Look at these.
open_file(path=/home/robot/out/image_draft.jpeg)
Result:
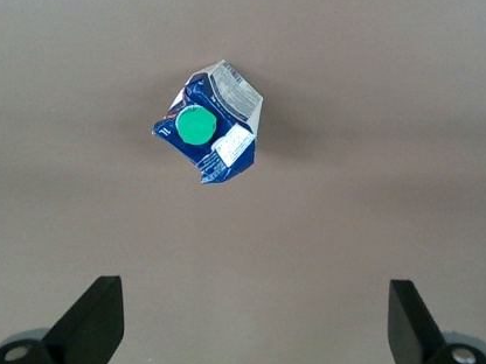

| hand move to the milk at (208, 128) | left: 6 cm, up: 3 cm, forward: 23 cm |
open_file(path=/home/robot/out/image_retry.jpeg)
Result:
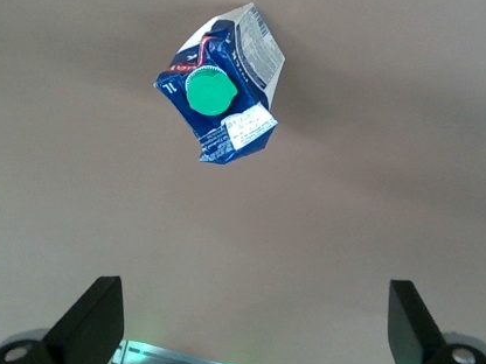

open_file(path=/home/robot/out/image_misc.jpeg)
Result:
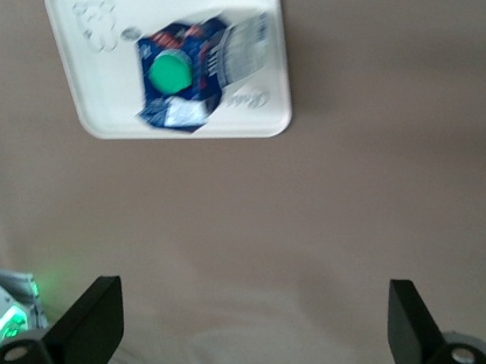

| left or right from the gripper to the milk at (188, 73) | left |
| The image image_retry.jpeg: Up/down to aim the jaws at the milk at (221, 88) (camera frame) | up |
